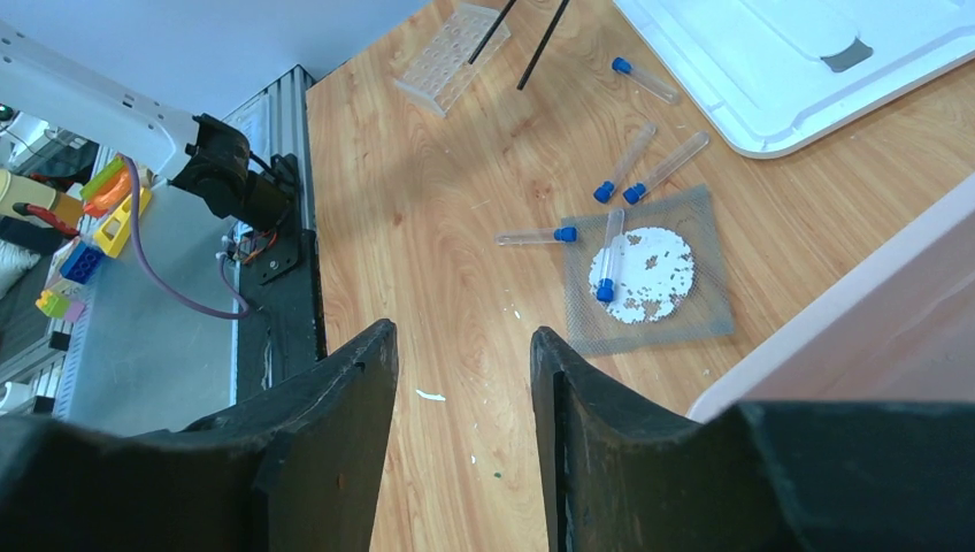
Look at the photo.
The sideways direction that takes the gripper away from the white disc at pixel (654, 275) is left.
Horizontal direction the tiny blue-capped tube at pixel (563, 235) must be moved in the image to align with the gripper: left.
